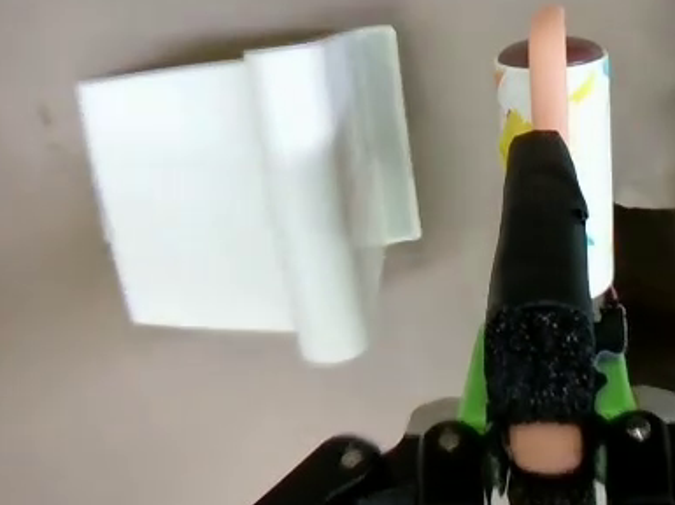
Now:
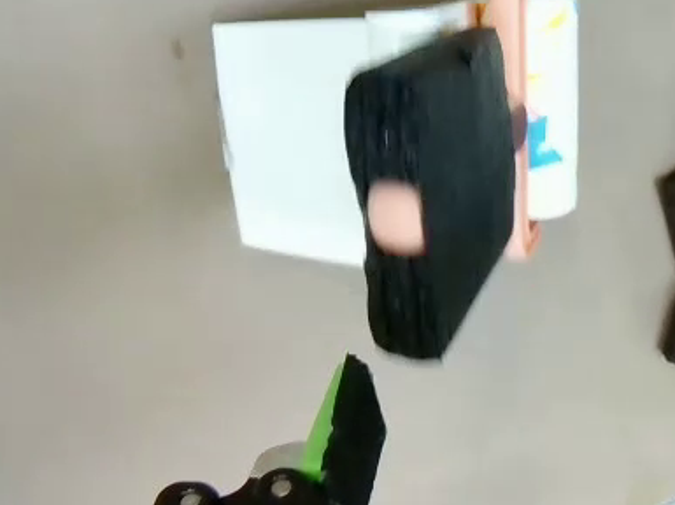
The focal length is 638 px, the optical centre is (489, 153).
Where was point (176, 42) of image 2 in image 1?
[42, 108]
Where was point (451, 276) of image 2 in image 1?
moved
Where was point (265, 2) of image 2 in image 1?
[132, 57]
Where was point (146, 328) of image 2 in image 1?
[48, 423]
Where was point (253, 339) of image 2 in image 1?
[160, 420]
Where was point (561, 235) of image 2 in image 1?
[455, 269]
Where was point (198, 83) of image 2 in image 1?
[70, 151]
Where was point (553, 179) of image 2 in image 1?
moved
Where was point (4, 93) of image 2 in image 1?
out of view
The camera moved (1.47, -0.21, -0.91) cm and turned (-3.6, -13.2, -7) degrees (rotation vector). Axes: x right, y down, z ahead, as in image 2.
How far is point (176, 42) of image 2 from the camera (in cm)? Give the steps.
In image 1: (42, 108)
Lens distortion: too large to triangulate
Estimated depth ≈ 24.7 cm
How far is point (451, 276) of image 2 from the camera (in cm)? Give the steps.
In image 1: it moved, so can't triangulate
Estimated depth ≈ 17.8 cm
